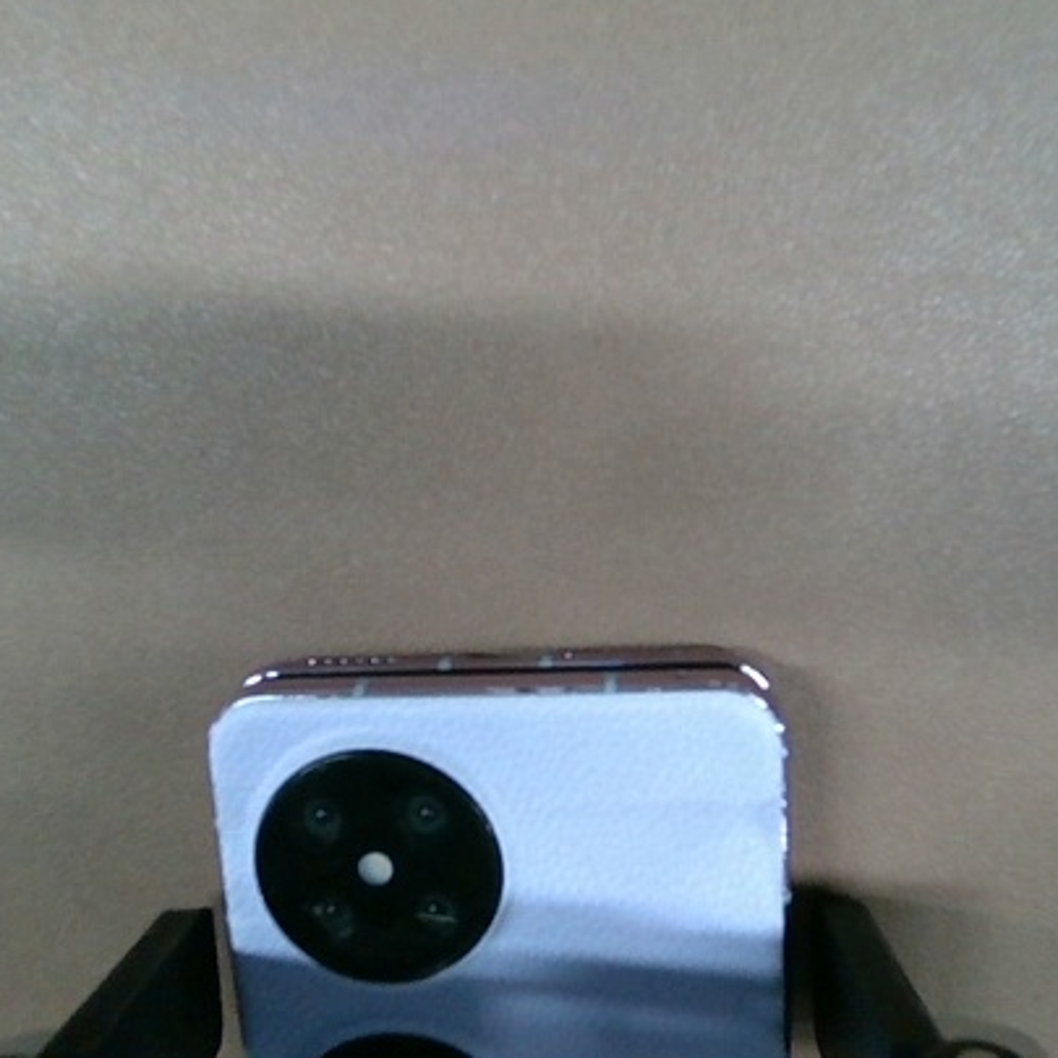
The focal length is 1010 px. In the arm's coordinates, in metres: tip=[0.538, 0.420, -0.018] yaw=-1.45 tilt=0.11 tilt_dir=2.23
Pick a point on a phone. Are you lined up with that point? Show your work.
Phone: at (505, 865)
Going straight down, the gripper lands at: (517, 923)
Error right in the image ~ 0.004 m
Error up in the image ~ 0.028 m
Image right, in the arm's axes = (cos(yaw), sin(yaw)) = (cos(-1.45), sin(-1.45)) = (0.121, -0.993)
Image up, in the arm's axes = (-sin(yaw), cos(yaw)) = (0.993, 0.121)
Move = error right * image right + error up * image up = 0.004 * (0.121, -0.993) + 0.028 * (0.993, 0.121) = (0.028, -0.001) m
Target = tip + move = (0.538, 0.420) + (0.028, -0.001) = (0.566, 0.419) m
Length of the move = sqrt(0.028**2 + (-0.001)**2) = 0.028 m
Lined up (within 0.02 m)? 0.028 >= 0.02, so no
